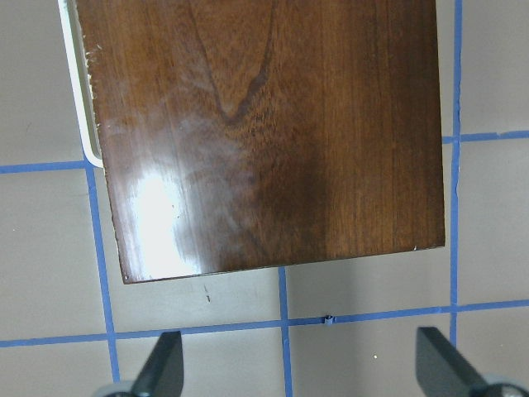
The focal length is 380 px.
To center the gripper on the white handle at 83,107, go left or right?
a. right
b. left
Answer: b
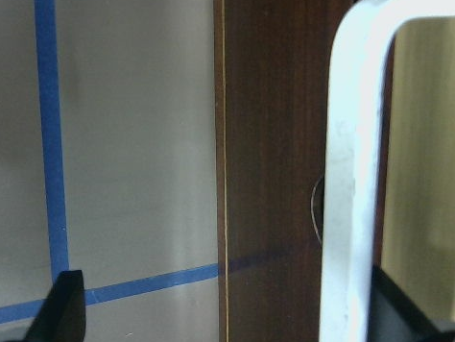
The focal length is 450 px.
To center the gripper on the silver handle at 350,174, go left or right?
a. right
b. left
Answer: a
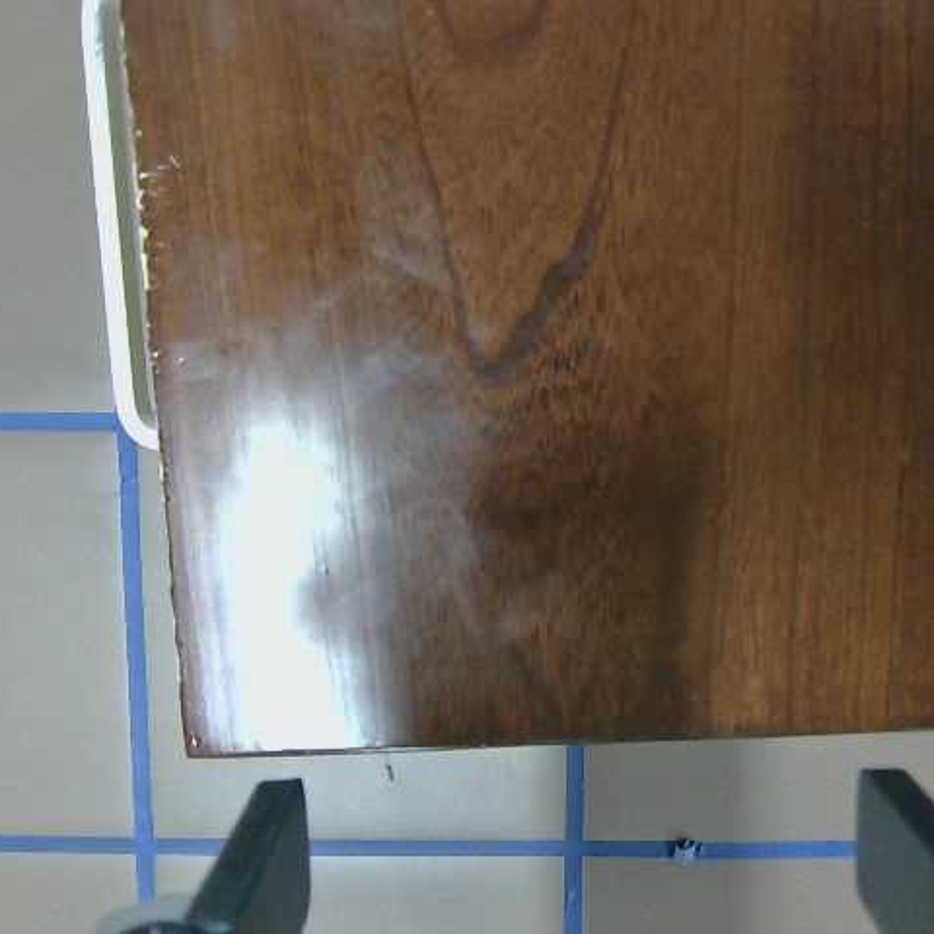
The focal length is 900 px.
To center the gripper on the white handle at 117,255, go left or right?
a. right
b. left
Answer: b
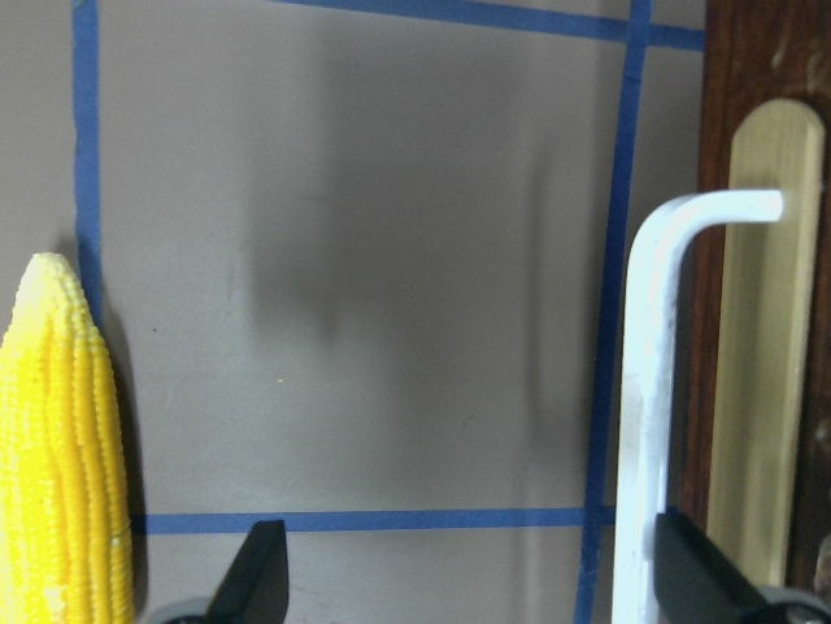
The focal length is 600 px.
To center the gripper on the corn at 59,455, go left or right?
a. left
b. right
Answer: a
